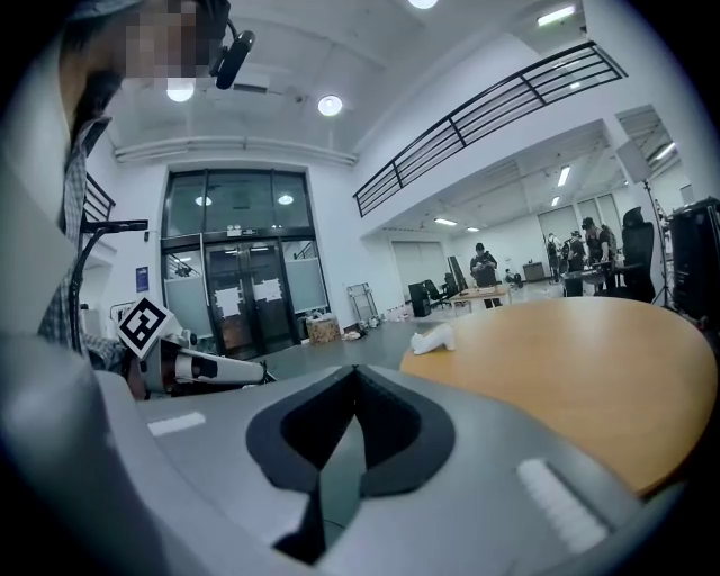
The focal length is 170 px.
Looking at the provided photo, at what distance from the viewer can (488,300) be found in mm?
2817

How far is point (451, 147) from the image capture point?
2042mm

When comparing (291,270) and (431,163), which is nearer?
(431,163)

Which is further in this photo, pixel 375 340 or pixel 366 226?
pixel 366 226

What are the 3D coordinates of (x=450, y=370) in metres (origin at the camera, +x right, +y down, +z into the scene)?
(0.248, 0.238, 0.406)

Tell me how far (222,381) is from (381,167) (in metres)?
4.055

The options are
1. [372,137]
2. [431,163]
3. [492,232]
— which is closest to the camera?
[431,163]

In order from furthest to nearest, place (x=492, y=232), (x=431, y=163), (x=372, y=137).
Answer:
(x=492, y=232) → (x=372, y=137) → (x=431, y=163)

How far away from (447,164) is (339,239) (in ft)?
8.101

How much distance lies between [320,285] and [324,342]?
1.203m

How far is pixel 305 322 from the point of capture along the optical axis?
329.3 cm

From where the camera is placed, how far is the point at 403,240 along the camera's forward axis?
4.560m

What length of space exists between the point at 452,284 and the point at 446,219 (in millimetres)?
1810

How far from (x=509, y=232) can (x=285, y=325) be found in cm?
592.8

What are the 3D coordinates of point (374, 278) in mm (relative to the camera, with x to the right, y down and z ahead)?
(326, -131, 3970)

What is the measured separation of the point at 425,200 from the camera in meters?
2.625

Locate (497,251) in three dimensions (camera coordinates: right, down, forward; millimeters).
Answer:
(3882, -920, 4003)

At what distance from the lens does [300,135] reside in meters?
2.712

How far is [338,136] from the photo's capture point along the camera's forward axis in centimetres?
296.6

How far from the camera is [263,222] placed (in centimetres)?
301.0

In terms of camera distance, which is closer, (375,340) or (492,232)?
(375,340)

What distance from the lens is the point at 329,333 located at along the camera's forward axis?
312.7cm

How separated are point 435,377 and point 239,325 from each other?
325.4 cm
